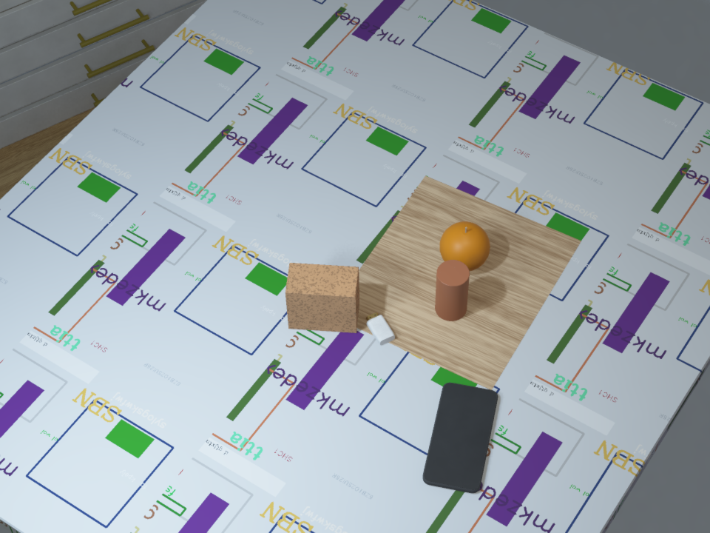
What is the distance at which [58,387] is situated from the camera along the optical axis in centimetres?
199.4

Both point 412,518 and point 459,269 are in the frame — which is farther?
point 459,269

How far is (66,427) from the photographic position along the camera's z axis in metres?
1.956

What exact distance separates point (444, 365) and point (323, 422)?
187mm

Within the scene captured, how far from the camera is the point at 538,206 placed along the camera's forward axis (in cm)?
217.0

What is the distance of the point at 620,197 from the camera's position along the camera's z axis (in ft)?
7.145

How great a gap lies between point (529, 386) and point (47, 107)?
5.079 feet

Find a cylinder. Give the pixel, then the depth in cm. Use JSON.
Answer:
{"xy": [452, 290], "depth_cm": 198.9}

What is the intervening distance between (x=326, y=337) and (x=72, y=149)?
529mm

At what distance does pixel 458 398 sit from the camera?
1964 millimetres

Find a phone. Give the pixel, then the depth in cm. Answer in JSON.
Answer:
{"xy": [460, 437], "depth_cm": 192.7}

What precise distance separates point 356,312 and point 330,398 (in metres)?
0.123

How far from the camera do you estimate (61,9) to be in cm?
297.2

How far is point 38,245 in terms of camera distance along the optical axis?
2.141m

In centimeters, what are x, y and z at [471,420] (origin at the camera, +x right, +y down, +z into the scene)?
(15.4, 20.3, 194.3)

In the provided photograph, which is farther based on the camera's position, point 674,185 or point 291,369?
point 674,185

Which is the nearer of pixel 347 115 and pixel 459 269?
pixel 459 269

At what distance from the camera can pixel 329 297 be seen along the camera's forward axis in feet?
6.480

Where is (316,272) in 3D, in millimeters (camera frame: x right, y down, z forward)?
(-53, 8, 1995)
